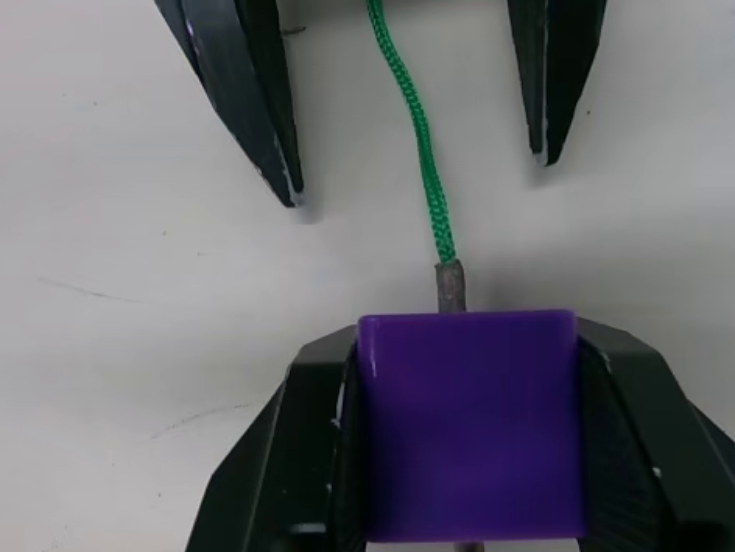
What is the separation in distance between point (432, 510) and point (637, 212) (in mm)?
64

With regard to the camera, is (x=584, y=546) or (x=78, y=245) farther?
(x=78, y=245)

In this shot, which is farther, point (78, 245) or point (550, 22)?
point (78, 245)

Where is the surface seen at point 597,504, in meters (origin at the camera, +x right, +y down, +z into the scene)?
(0.027, 0.027, 0.070)

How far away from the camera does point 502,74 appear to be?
0.362 ft

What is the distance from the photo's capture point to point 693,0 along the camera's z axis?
11.1cm

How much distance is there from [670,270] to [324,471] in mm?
72

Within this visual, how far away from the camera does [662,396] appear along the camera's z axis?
0.07 meters

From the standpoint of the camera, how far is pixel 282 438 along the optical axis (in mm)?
67

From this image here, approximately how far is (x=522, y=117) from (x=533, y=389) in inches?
2.15

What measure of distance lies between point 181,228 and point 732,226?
0.10 meters

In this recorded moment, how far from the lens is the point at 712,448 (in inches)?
2.41

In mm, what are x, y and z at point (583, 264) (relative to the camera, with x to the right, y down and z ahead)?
(37, -2, 103)

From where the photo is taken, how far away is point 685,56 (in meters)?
0.11

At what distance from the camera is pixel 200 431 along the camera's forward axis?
0.10 metres

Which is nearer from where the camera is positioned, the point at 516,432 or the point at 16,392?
the point at 516,432

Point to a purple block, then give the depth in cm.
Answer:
(469,424), 7.5 cm

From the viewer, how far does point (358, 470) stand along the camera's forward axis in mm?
74
